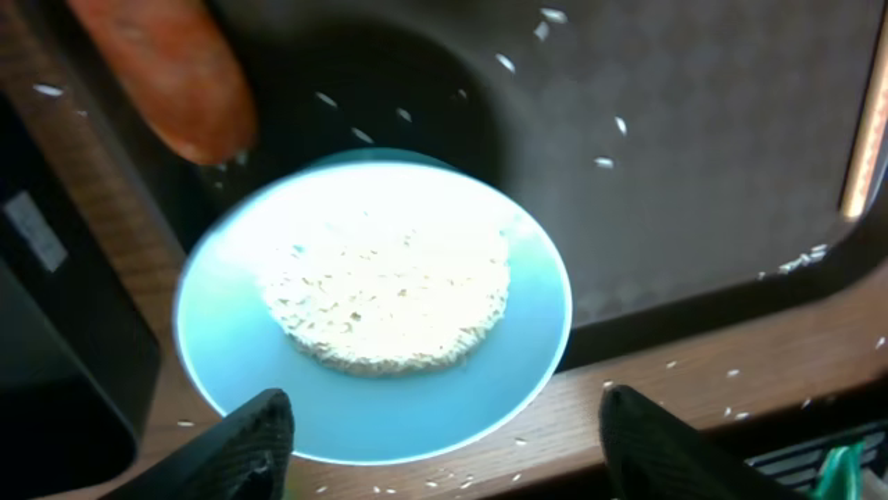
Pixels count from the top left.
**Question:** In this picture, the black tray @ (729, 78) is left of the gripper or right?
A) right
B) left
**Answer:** A

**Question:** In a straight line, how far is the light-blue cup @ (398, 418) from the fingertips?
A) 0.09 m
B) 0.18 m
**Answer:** A

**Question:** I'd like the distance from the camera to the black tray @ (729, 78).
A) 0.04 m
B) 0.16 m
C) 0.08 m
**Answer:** B

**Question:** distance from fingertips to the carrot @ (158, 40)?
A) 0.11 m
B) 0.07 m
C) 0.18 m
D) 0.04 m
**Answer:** A

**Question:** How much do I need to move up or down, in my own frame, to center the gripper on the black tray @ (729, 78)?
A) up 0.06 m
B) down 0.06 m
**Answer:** A

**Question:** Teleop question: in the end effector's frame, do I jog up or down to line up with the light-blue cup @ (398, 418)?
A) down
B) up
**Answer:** A

